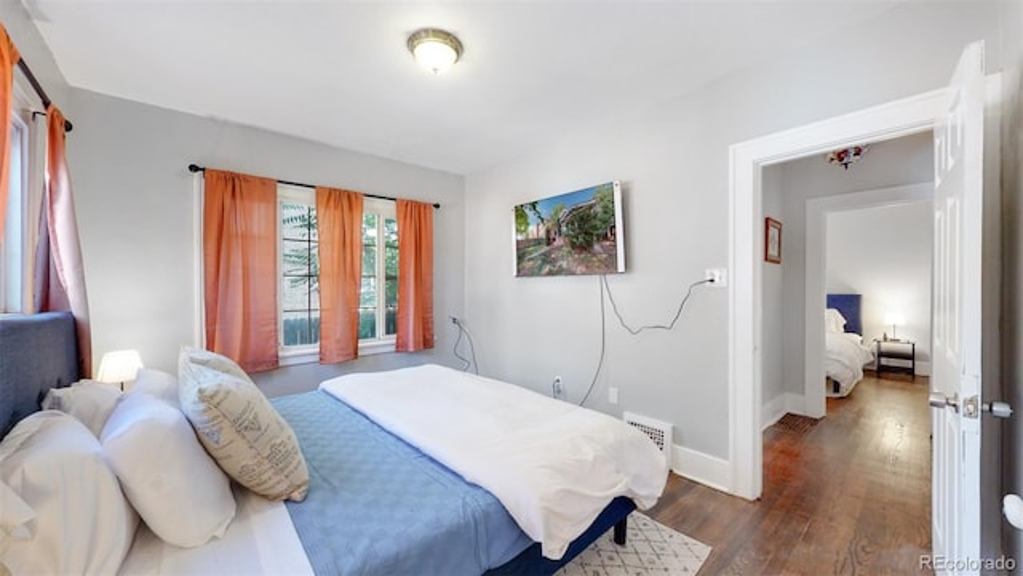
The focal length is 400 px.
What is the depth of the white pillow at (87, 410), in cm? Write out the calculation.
Edges: (48, 391), (106, 421)
Physical size ≈ 22.5 cm
Apparent size = √((106 − 48)² + (421 − 391)²) = 65 px
Distance = focal length × physical size / apparent size = 400 × 22.5 / 65 = 138.5 cm
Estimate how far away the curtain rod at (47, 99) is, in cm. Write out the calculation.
Edges: (17, 61), (71, 132)
Physical size ≈ 39.8 cm
Apparent size = √((71 − 17)² + (132 − 61)²) = 89 px
Distance = focal length × physical size / apparent size = 400 × 39.8 / 89 = 178.9 cm
